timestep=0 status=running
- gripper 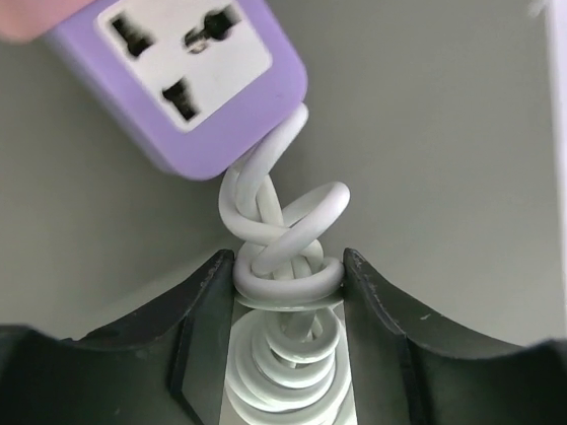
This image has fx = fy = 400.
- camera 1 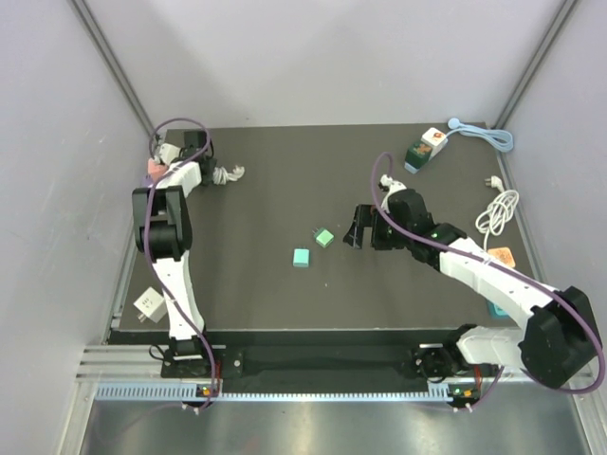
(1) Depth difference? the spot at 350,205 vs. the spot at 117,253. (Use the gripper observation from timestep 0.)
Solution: 4.5 centimeters
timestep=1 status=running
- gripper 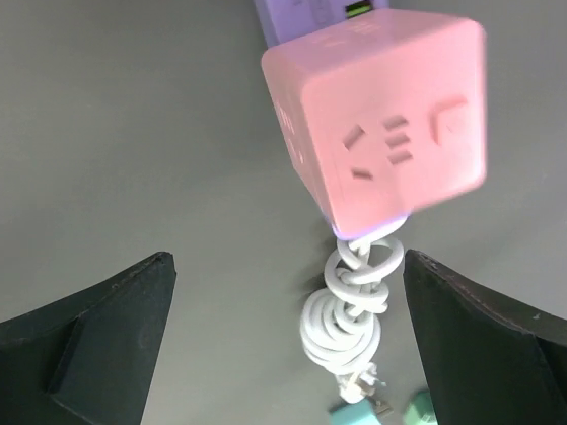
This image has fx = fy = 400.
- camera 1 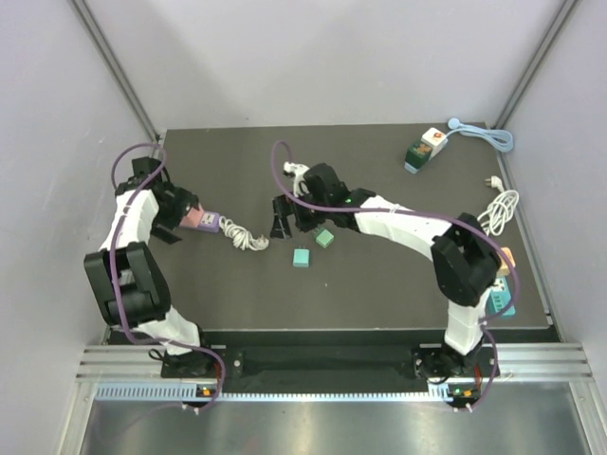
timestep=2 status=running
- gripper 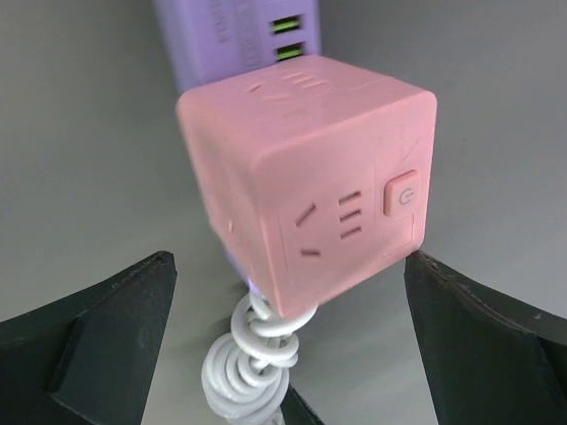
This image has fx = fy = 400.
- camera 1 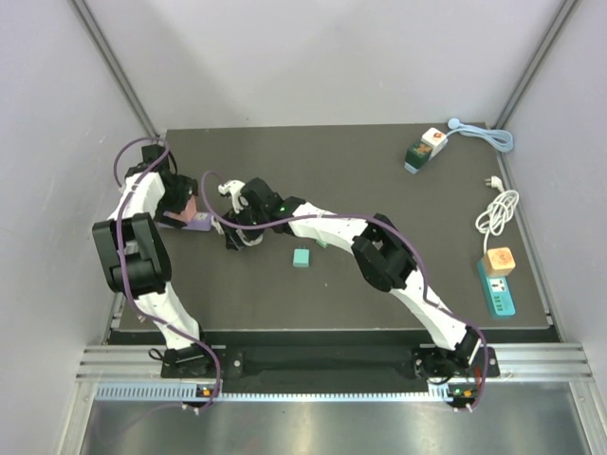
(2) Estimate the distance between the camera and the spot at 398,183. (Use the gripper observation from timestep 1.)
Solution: 14.2 centimeters
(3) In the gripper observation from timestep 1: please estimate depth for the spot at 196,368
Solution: 31.4 centimeters
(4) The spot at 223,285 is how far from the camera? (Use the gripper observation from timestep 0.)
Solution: 12.3 centimeters
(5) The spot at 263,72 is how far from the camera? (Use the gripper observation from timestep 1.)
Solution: 20.0 centimeters
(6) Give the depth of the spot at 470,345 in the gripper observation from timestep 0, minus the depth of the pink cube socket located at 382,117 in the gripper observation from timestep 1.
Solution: -6.3 centimeters
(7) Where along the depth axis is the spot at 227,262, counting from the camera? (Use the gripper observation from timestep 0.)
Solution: 13.2 centimeters
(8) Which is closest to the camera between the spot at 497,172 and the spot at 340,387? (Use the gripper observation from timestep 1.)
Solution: the spot at 497,172
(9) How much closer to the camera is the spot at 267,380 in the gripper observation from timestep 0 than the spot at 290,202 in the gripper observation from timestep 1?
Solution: 10.7 centimeters
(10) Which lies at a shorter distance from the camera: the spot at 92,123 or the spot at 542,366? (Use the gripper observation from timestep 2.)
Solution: the spot at 542,366
